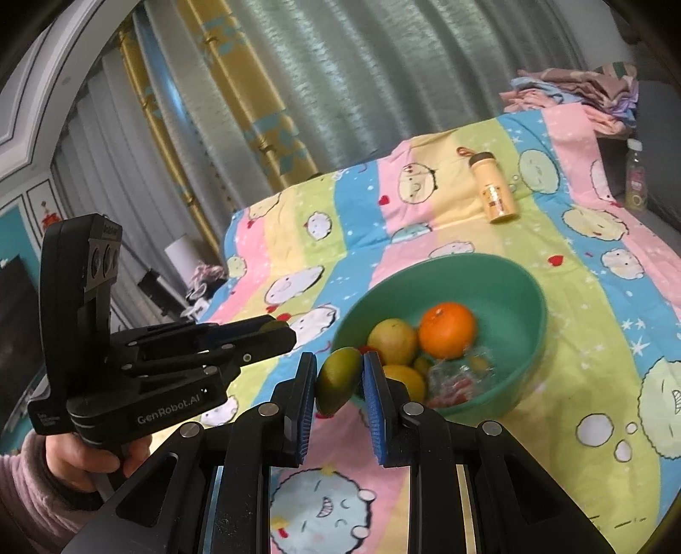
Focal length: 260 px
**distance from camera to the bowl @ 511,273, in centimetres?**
22.0 cm.

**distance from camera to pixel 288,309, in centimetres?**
54.0 cm.

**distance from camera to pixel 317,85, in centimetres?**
80.8 cm.

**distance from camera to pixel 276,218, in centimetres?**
73.2 cm.

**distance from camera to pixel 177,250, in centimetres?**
118.4 cm.

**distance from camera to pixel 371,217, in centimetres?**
61.2 cm.

